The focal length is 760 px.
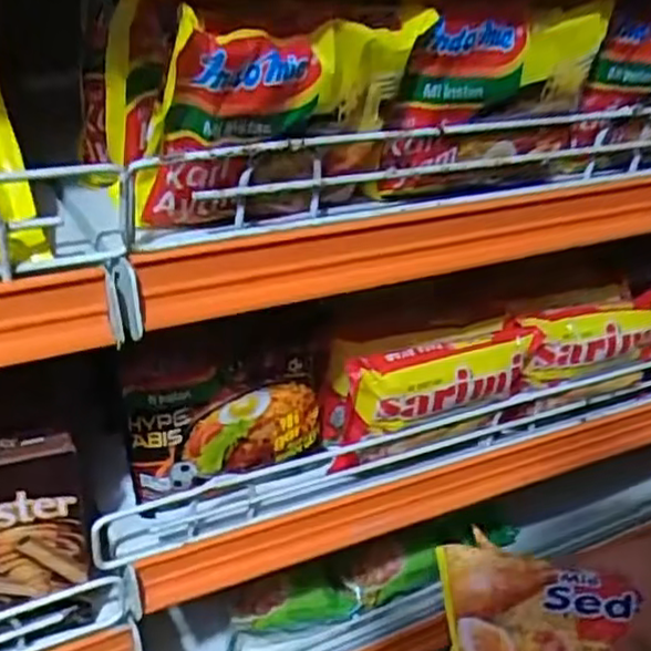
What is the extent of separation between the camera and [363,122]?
0.380 meters

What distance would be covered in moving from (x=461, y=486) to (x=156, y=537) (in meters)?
0.232

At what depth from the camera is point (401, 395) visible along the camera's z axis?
47.9 centimetres

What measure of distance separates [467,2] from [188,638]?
0.513m

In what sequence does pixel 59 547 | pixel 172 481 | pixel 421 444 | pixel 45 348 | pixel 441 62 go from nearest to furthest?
pixel 45 348
pixel 441 62
pixel 59 547
pixel 172 481
pixel 421 444

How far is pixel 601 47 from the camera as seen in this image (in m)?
0.429

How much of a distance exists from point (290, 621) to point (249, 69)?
0.453m

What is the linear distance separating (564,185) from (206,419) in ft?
0.876

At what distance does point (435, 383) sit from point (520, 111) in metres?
0.172

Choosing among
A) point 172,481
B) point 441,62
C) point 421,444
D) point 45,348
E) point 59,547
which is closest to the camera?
point 45,348

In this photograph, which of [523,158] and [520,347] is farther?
[520,347]

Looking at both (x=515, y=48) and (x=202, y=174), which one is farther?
(x=515, y=48)

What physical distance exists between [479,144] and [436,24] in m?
0.077

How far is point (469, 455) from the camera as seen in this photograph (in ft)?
1.835

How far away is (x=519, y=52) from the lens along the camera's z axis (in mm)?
400

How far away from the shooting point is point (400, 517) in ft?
1.768

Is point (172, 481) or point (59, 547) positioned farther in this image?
point (172, 481)

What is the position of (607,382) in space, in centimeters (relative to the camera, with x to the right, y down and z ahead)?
(21.7, 4.5, 59.8)

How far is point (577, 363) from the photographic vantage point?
569mm

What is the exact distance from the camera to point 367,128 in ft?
1.247

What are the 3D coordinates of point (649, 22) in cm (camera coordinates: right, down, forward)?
(18.0, -16.8, 44.9)

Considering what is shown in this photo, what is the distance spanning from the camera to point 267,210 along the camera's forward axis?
0.389 m

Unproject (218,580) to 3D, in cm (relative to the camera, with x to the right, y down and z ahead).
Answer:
(-6.8, 16.2, 46.8)
